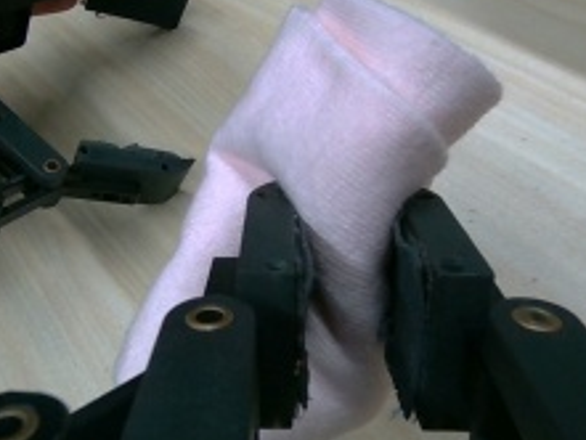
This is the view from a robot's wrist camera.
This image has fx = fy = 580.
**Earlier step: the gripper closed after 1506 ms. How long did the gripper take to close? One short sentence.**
The gripper took 1506 ms to close.

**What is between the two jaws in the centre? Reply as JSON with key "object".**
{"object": "folded sock"}

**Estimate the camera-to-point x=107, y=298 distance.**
0.21 metres

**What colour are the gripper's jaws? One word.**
Black

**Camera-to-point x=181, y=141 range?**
0.23 metres

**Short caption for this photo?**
Robot gripper holding a folded pink sock

